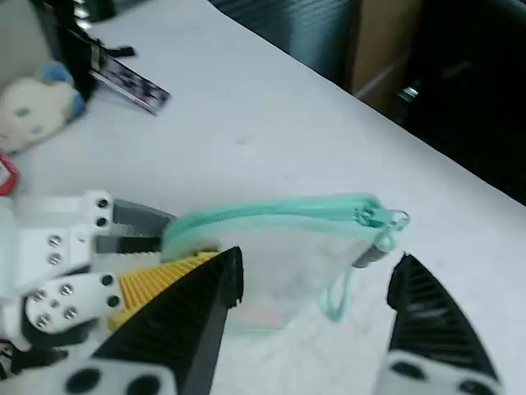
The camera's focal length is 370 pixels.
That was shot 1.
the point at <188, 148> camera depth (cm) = 50.5
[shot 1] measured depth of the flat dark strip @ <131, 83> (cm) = 53.2
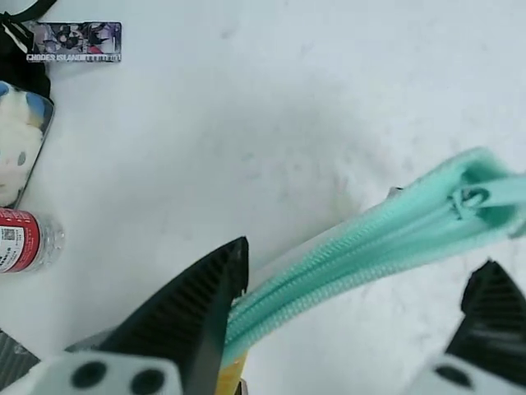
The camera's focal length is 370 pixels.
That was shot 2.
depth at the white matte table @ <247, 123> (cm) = 36.5
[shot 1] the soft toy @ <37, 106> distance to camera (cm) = 44.7
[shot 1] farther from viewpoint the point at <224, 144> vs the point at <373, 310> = point at <224, 144>
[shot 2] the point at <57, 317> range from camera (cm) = 38.4
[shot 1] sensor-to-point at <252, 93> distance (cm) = 58.0
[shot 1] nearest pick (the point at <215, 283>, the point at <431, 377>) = point at <431, 377>
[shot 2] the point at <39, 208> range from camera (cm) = 41.4
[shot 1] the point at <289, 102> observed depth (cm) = 57.4
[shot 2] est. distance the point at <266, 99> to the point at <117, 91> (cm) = 17.5
